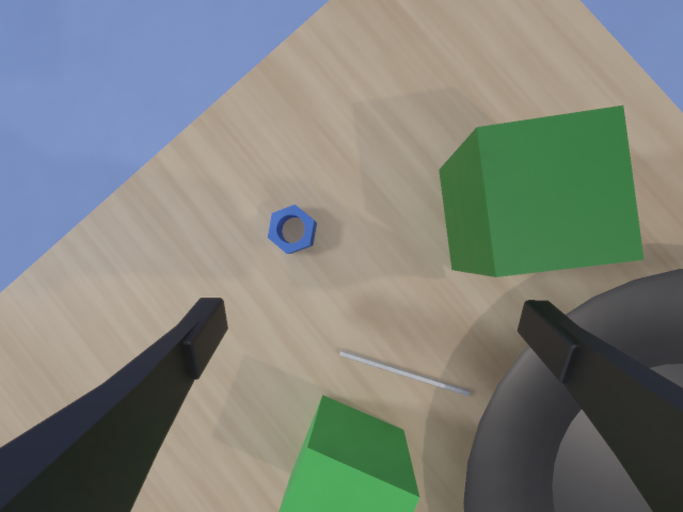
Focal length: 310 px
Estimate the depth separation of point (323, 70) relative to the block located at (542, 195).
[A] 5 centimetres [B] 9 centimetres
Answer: [A]
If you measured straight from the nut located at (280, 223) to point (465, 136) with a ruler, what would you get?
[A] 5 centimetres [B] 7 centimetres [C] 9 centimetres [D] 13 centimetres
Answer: [C]
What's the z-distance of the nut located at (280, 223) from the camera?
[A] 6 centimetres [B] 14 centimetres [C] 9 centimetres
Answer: [B]
